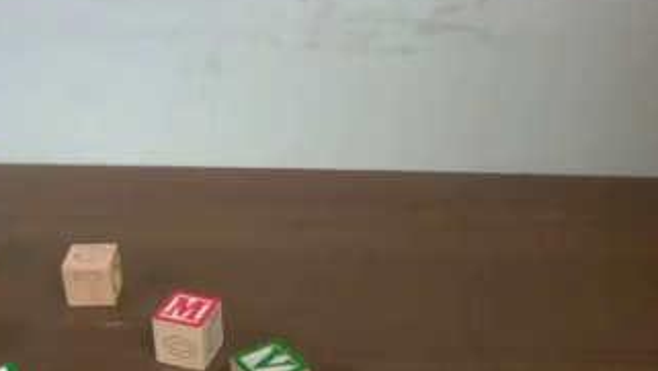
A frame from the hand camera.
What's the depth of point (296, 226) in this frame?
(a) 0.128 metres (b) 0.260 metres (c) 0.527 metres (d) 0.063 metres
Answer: c
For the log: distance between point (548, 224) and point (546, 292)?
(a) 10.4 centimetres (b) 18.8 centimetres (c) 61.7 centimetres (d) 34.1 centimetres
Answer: a
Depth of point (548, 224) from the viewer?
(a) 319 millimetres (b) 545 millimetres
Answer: b
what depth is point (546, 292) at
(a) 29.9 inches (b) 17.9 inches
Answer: b
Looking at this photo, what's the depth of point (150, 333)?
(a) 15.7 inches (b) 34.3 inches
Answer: a
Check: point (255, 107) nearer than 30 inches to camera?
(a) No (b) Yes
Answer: b
